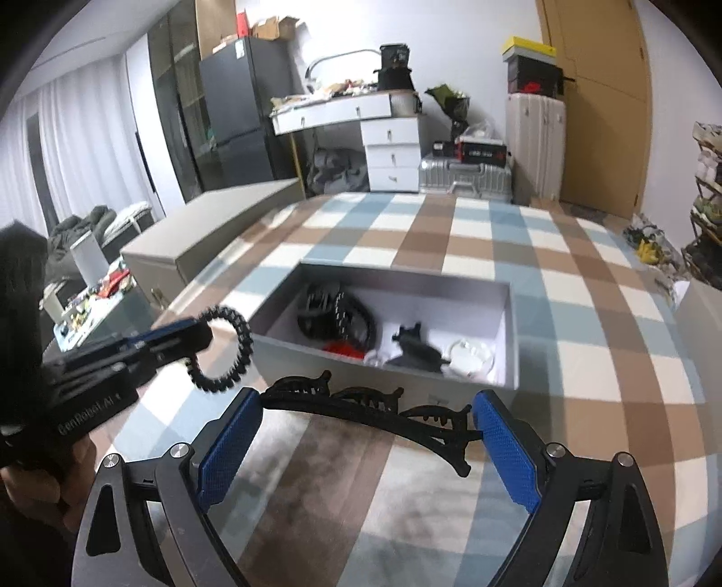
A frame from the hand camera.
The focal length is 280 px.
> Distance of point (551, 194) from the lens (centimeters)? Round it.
121 centimeters
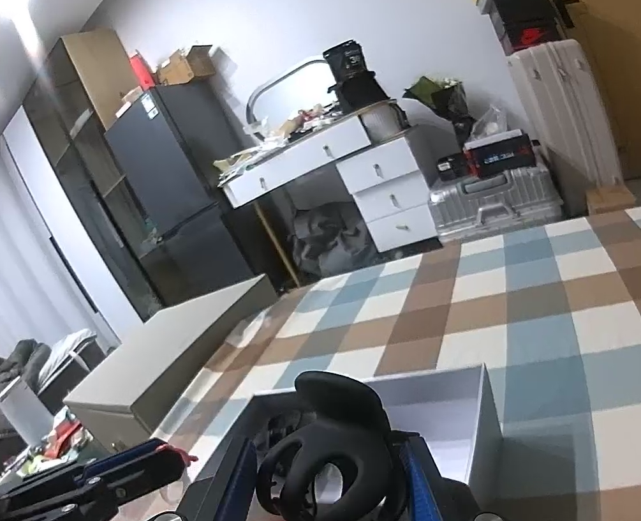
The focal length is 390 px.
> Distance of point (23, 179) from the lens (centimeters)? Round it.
260 centimeters
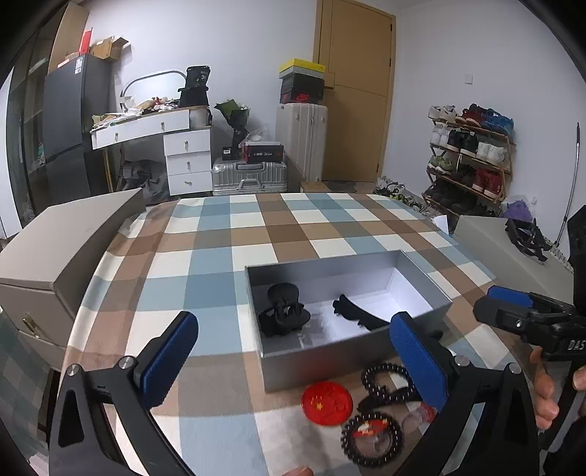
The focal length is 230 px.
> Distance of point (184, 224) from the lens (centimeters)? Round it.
40 centimeters
